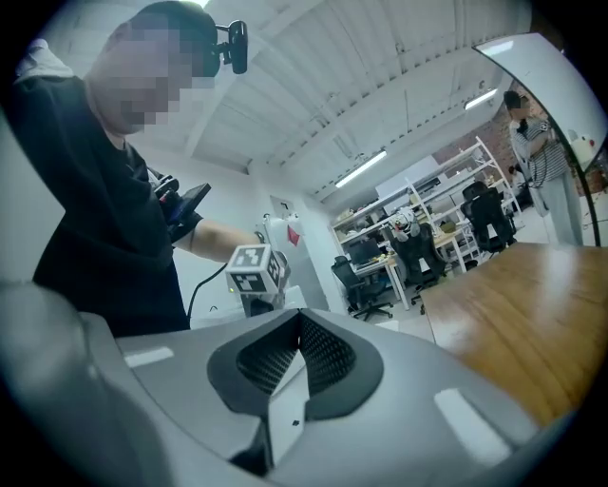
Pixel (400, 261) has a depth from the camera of 5 ft.
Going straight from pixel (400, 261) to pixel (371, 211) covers 5 ft.
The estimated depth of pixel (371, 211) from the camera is 9 ft.
